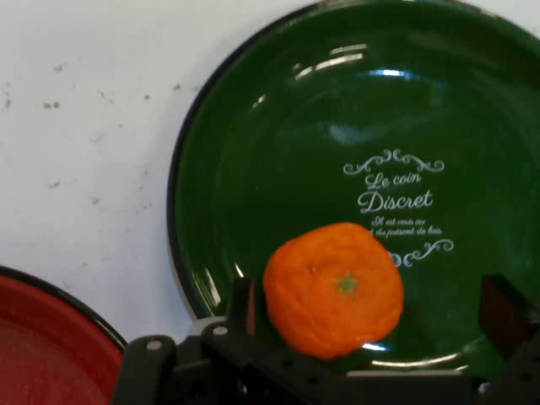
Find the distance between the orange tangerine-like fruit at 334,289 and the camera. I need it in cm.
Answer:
21.4 centimetres
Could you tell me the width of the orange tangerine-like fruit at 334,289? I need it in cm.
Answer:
6.0 centimetres
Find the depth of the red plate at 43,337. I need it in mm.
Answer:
242 millimetres
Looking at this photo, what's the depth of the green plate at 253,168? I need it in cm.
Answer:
27.7 centimetres
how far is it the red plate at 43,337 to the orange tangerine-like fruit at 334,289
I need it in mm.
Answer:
139 millimetres
